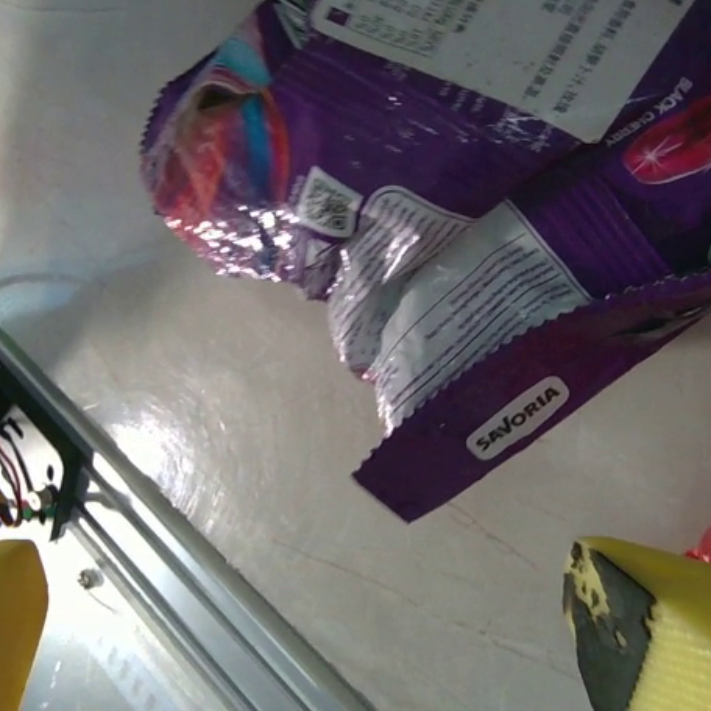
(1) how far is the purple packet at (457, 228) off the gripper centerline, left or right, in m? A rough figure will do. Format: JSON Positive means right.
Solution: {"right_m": 0.03}
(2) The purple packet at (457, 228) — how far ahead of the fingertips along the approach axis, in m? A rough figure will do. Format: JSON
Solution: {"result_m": 0.04}
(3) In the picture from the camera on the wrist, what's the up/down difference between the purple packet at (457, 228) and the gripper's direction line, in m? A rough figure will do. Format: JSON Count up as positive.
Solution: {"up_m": 0.04}
